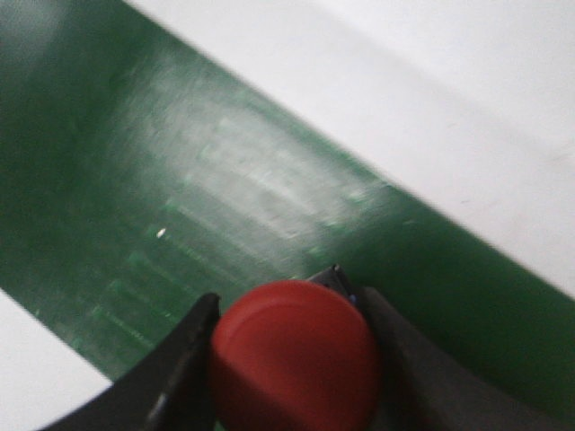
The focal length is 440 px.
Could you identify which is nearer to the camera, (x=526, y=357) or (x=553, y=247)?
(x=526, y=357)

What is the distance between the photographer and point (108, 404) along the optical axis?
6.8cm

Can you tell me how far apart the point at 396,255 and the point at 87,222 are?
0.15 m

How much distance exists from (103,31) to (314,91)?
12.3 centimetres

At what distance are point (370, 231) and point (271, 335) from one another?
0.388 ft

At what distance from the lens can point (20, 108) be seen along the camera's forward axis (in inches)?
8.95

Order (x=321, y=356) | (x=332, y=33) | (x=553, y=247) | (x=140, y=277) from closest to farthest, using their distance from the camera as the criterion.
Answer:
(x=321, y=356) → (x=140, y=277) → (x=553, y=247) → (x=332, y=33)

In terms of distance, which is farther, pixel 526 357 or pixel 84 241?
pixel 84 241

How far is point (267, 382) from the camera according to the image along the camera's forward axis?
0.278ft

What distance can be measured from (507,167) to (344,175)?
118mm

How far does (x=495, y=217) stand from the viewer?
256 mm

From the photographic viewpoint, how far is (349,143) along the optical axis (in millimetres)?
272

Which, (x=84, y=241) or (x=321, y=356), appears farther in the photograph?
(x=84, y=241)

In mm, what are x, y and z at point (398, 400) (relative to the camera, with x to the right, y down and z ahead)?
(20, 35, 80)

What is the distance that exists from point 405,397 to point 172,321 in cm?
15.3

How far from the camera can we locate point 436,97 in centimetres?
26.9

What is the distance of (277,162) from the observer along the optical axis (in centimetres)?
20.6

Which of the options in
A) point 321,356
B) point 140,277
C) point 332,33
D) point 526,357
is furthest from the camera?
point 332,33

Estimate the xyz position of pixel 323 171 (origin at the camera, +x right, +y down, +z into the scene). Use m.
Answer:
(0.018, -0.015, 0.203)

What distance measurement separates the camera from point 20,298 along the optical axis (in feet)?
0.72

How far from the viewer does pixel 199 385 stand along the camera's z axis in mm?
87

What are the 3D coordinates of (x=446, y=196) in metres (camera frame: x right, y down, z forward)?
(0.095, -0.005, 0.261)

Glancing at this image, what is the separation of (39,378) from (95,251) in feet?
0.45
